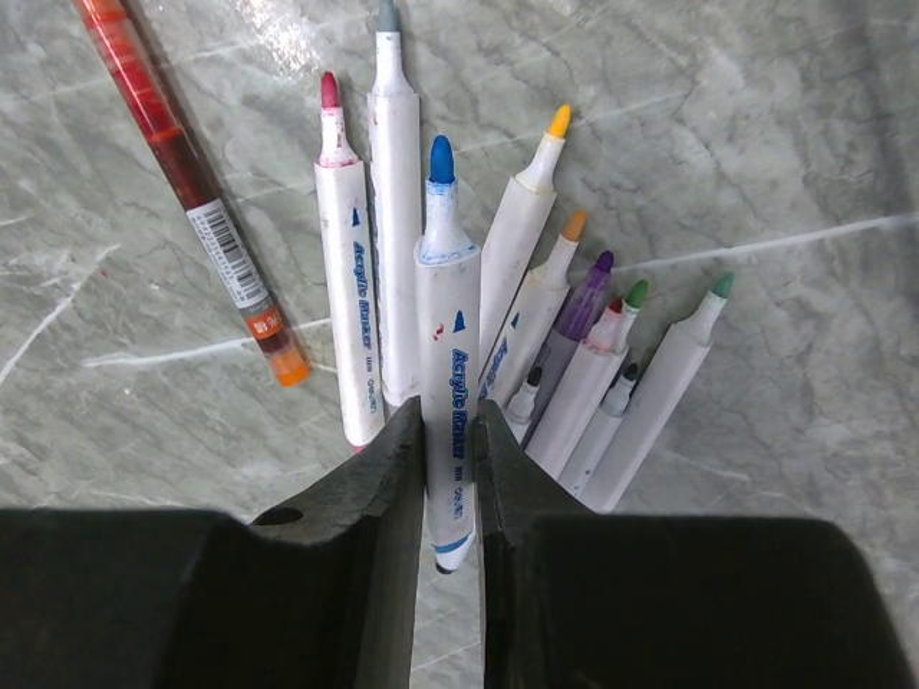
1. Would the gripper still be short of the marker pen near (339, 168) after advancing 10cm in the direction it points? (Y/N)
N
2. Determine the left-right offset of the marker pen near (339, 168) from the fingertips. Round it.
left by 3cm
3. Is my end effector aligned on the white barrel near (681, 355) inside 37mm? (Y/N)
N
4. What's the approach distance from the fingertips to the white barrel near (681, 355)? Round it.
around 2cm
